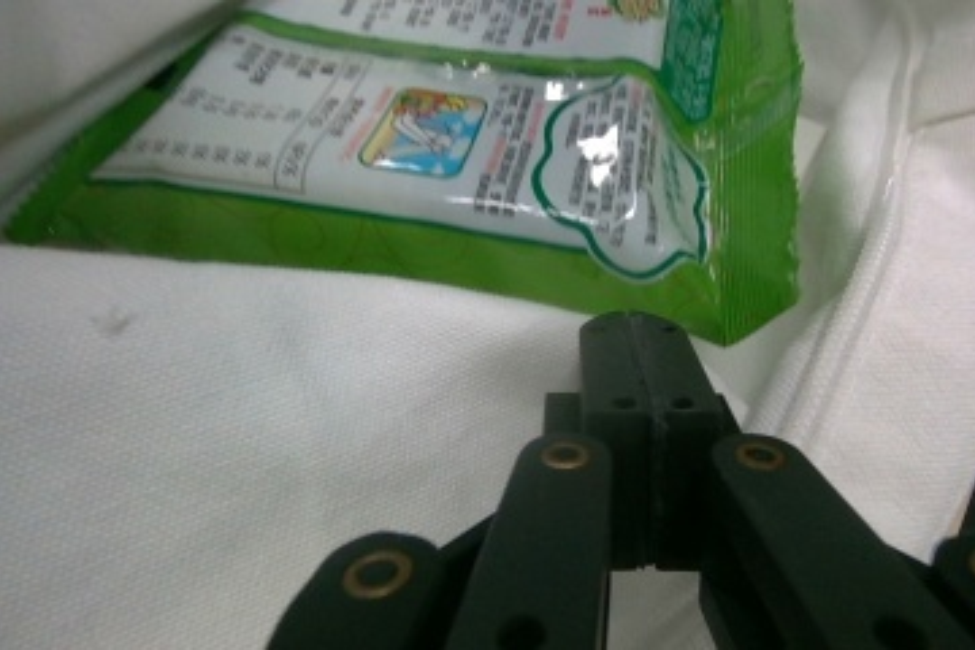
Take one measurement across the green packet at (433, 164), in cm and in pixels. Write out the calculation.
Physical size ≈ 14.9 cm
Edge pixels: (60, 155), (791, 173)
Size in the image = √((791 − 60)² + (173 − 155)²) = 731 px
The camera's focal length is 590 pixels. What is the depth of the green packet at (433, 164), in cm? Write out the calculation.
Distance from the camera = focal length × physical size ÷ size in the image = 590 × 14.9 ÷ 731 = 12.0 cm
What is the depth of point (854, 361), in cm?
10.5
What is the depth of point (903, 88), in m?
0.143
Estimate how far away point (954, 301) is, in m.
0.107
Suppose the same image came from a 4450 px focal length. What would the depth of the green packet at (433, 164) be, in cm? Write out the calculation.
Distance from the camera = focal length × physical size ÷ size in the image = 4450 × 14.9 ÷ 731 = 90.7 cm
